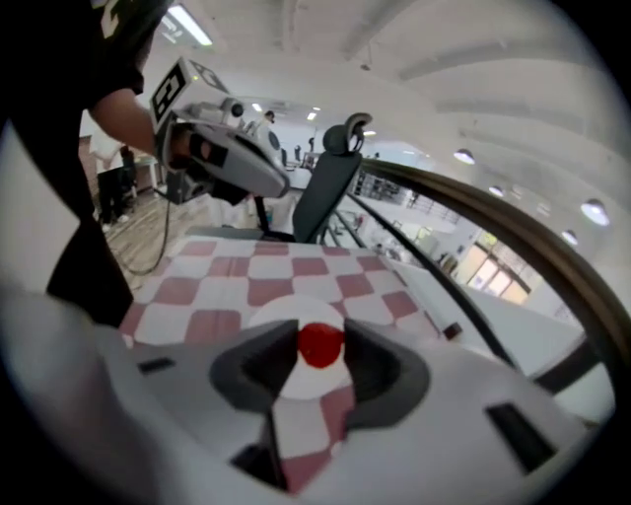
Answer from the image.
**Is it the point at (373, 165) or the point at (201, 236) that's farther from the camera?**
the point at (373, 165)

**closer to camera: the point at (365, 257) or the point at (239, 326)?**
the point at (239, 326)

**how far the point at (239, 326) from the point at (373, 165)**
791 mm

